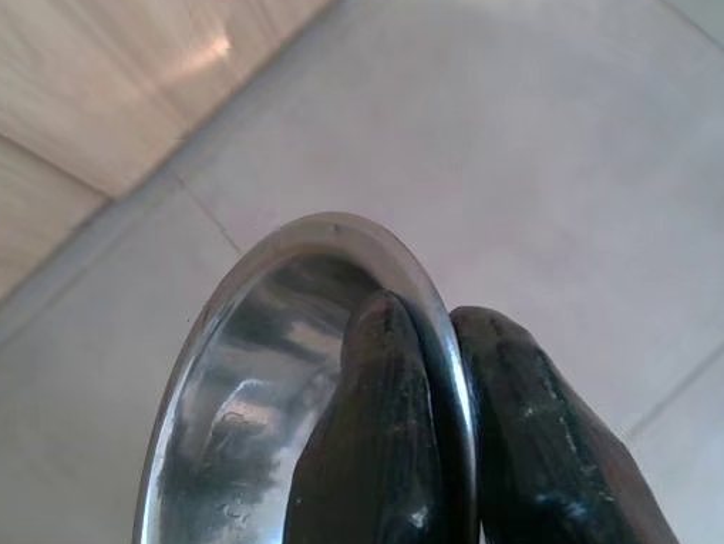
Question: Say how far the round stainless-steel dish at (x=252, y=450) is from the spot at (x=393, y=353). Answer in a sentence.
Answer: distance from the round stainless-steel dish at (x=252, y=450) to the spot at (x=393, y=353) is roughly 4.1 inches

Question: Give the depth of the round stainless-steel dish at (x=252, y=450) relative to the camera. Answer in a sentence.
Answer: In camera coordinates, the round stainless-steel dish at (x=252, y=450) has a depth of 6.4 inches.

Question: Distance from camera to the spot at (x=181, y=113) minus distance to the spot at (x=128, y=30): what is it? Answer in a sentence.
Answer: The camera's distance to the spot at (x=181, y=113) is greater than its distance to the spot at (x=128, y=30) by 4.8 inches.

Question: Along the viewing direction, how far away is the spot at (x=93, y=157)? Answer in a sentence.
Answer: The range from the camera to the spot at (x=93, y=157) is 23.7 inches.

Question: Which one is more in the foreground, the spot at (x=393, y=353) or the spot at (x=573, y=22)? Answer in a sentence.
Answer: Between the spot at (x=393, y=353) and the spot at (x=573, y=22), the one closer to the camera is the spot at (x=393, y=353).

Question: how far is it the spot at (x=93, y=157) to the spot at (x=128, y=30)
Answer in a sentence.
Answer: In the real scene, the spot at (x=93, y=157) and the spot at (x=128, y=30) are separated by 5.5 inches, point to point.

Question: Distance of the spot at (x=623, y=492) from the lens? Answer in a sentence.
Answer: The distance from the camera to the spot at (x=623, y=492) is 2.3 inches.

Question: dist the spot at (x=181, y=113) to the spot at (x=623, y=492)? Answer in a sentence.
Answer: The spot at (x=181, y=113) and the spot at (x=623, y=492) sit about 26.4 inches from each other.

